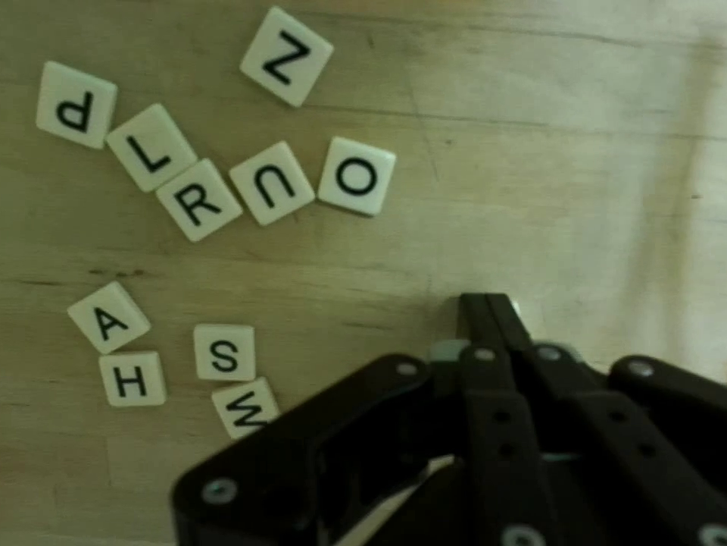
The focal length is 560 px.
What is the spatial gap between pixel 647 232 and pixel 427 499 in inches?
4.61

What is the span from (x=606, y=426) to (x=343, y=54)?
4.43 inches

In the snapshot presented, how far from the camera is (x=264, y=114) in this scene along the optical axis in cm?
15.7

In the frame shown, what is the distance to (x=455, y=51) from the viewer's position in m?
0.15

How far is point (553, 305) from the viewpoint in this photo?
0.567 feet

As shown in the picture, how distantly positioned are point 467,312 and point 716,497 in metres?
0.08

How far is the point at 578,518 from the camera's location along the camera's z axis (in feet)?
0.27

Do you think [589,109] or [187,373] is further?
[187,373]

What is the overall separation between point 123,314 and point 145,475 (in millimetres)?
66

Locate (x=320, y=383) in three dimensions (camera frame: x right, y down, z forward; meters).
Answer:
(-0.014, 0.037, 0.187)

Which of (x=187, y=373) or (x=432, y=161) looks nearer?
(x=432, y=161)

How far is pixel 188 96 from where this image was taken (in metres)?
0.16

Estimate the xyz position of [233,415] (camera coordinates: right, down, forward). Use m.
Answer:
(-0.043, 0.048, 0.187)

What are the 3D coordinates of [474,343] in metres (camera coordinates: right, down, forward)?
(0.026, 0.017, 0.131)

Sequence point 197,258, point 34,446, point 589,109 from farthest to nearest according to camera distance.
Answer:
point 34,446, point 197,258, point 589,109

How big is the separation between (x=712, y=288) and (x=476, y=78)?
0.321ft

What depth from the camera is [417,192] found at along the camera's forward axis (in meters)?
0.16

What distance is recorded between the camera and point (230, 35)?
0.15m

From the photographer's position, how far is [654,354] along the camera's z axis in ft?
0.58

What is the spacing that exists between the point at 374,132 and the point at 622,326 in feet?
0.33

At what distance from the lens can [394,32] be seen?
148mm

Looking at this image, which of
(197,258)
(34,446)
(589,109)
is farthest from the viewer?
(34,446)

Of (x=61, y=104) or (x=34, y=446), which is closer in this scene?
(x=61, y=104)
